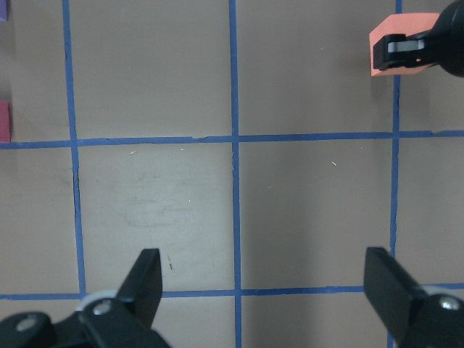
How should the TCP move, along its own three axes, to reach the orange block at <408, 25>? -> right: 6 inches; up: 6 inches; forward: 9 inches
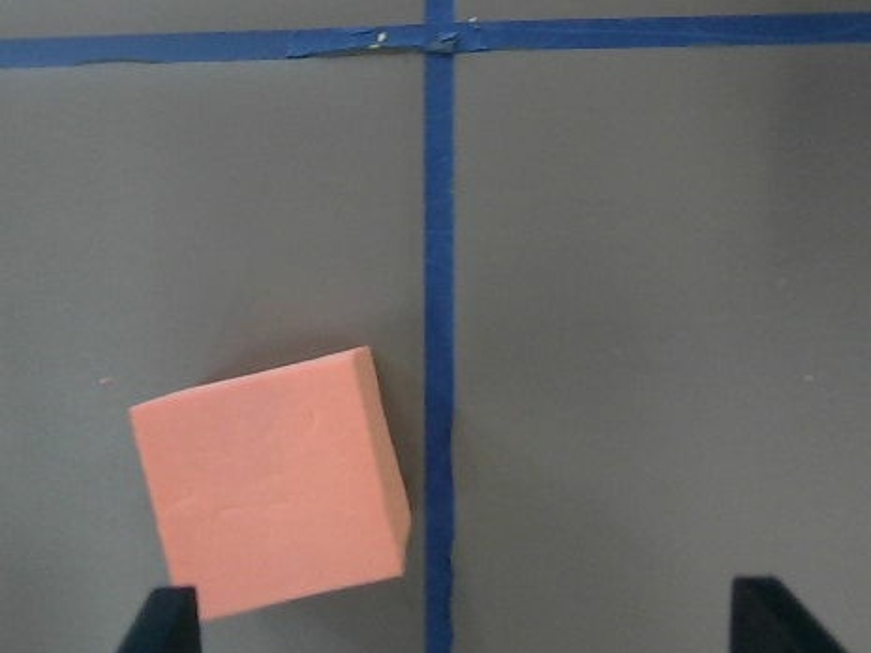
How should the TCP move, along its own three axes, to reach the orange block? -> left: 2 inches; up: 0 inches; forward: 3 inches
